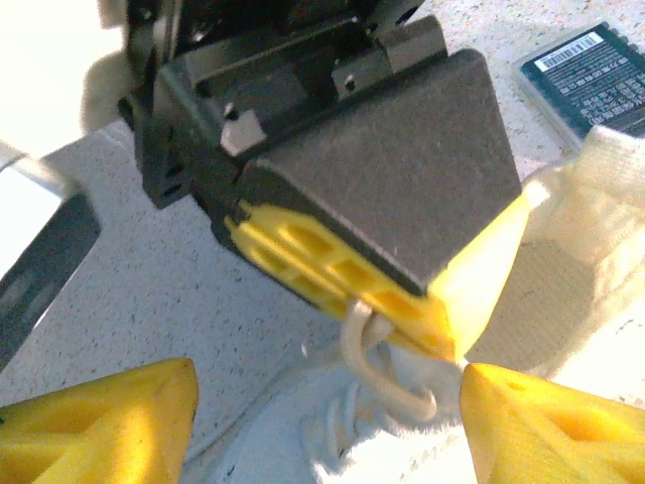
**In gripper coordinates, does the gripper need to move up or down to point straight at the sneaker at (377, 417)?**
Go down.

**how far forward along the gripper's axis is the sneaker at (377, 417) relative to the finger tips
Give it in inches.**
The sneaker at (377, 417): 1.1 in.

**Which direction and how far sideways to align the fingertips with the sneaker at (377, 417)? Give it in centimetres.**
Looks like 1.8 cm to the right.

